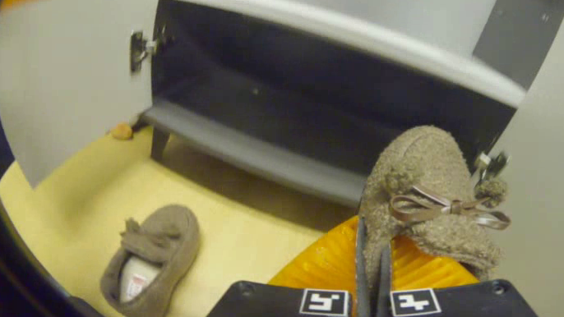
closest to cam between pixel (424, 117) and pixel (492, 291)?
Of pixel (424, 117) and pixel (492, 291), the camera is closer to pixel (492, 291).
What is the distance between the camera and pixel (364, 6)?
The depth of pixel (364, 6) is 39.3 cm.
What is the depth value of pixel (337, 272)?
Pixel (337, 272) lies at roughly 9.7 cm from the camera.
